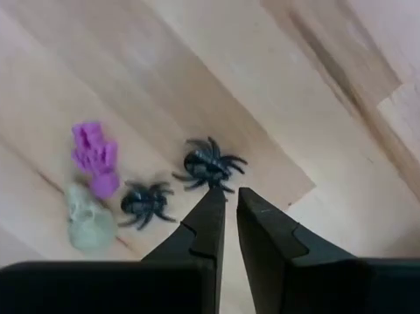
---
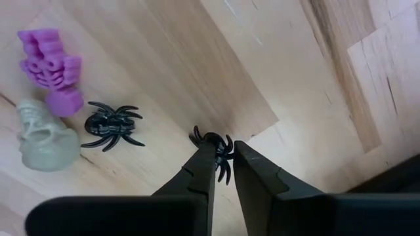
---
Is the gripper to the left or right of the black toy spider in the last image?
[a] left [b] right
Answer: b
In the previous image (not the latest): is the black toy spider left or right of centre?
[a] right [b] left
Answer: b
